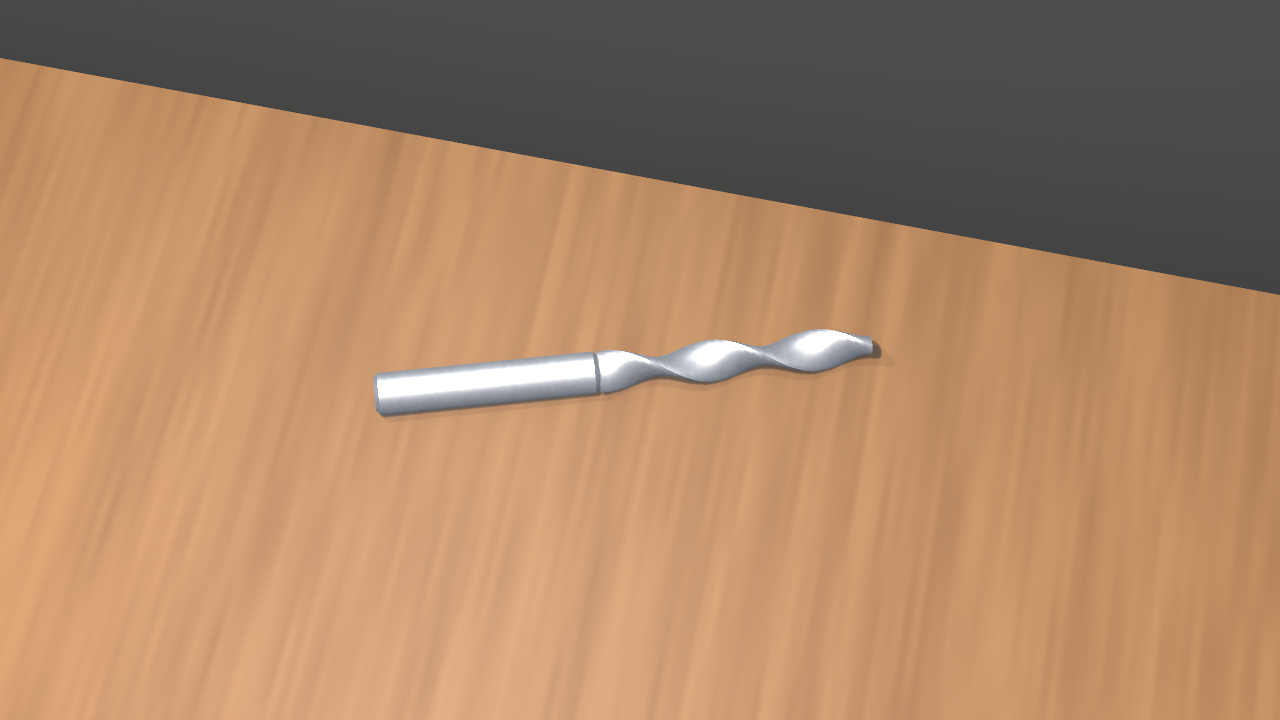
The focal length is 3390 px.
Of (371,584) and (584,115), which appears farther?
(584,115)

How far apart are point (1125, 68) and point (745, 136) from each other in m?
0.067

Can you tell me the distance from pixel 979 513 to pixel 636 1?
96 millimetres

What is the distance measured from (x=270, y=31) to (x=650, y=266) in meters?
0.074

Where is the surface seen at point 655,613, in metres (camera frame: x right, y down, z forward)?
(0.002, 0.038, 0.512)

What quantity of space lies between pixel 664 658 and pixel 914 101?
0.097 meters

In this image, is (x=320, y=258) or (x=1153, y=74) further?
(x=320, y=258)

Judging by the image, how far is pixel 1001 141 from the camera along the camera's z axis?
53.5cm

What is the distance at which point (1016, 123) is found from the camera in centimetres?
53.0

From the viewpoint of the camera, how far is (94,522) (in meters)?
0.524

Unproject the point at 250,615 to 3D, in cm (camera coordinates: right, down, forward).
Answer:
(-5.9, 3.9, 51.4)

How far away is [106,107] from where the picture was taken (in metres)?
0.576

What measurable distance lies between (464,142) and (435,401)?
57mm

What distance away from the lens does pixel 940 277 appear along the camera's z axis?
55.0cm

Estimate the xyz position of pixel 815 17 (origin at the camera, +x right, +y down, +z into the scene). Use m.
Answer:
(0.027, -0.053, 0.523)

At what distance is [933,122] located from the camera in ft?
1.756

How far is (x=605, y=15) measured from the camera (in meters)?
0.535

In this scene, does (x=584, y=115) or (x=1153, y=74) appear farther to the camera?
(x=584, y=115)

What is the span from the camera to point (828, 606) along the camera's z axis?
0.513 m

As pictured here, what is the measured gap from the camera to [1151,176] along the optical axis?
532 millimetres

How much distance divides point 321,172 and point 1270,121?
0.516ft
